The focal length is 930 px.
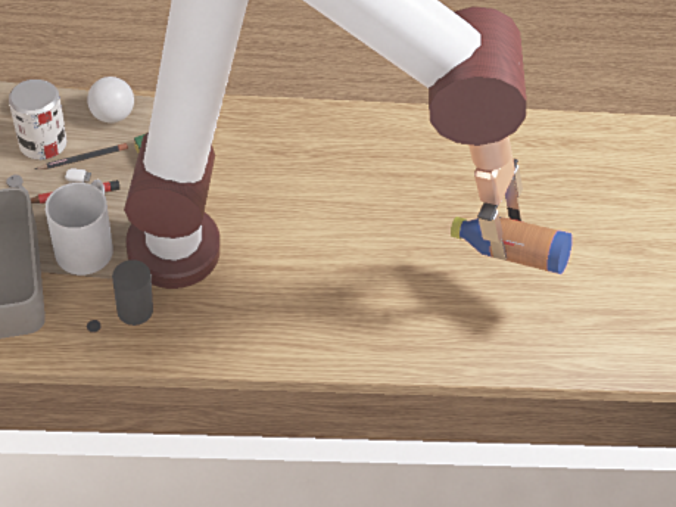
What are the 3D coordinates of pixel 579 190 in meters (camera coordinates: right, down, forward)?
(0.390, -0.102, 1.523)

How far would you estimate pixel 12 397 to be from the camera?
2.10 meters

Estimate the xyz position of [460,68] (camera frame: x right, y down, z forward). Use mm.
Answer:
(127, -193, 969)

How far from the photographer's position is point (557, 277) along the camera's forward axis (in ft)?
4.64

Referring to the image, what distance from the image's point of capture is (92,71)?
274.2 cm

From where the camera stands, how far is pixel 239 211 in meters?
1.42

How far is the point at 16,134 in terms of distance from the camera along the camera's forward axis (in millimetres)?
1407

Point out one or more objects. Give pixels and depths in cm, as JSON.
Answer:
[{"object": "bottle", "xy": [520, 243], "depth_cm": 125.0}, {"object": "can", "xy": [37, 118], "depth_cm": 135.5}, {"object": "ball", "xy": [111, 99], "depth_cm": 143.9}]

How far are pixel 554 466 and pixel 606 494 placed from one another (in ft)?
0.28

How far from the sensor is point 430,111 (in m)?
1.00

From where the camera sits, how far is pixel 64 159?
142.5cm

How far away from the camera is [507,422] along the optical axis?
2219 millimetres
